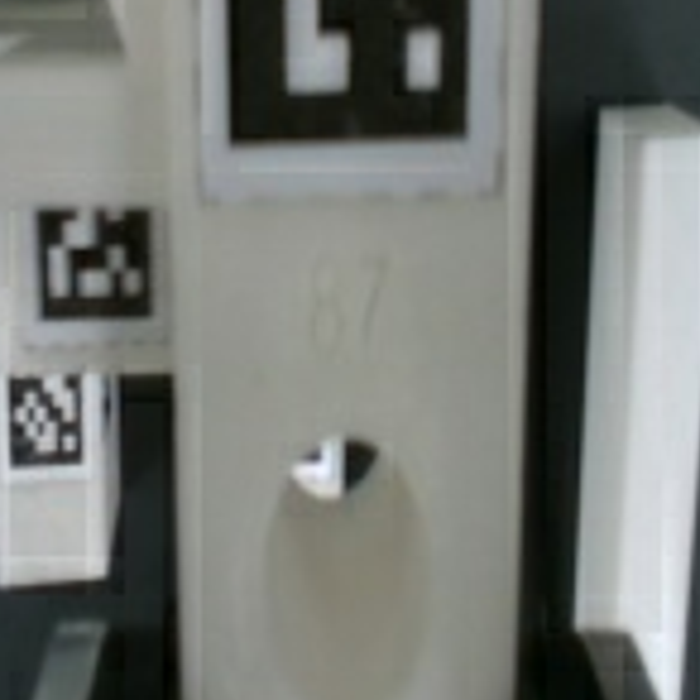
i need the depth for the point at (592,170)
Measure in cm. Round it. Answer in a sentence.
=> The camera is separated from the point at (592,170) by 23 centimeters.
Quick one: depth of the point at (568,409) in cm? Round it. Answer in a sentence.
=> The point at (568,409) appears at a camera distance of 25 centimeters.
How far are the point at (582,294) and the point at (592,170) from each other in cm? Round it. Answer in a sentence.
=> The estimated distance from the point at (592,170) to the point at (582,294) is 2 centimeters.
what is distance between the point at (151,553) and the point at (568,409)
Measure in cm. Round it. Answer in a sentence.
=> The Euclidean distance from the point at (151,553) to the point at (568,409) measures 14 centimeters.
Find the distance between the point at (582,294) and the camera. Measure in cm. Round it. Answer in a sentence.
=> In camera coordinates, the point at (582,294) has a depth of 24 centimeters.
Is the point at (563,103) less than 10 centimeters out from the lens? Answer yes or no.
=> No
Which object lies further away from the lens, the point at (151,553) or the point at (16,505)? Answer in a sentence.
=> Of the point at (151,553) and the point at (16,505), the camera is farther from the point at (151,553).
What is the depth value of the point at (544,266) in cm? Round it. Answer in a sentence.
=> The range from the camera to the point at (544,266) is 24 centimeters.
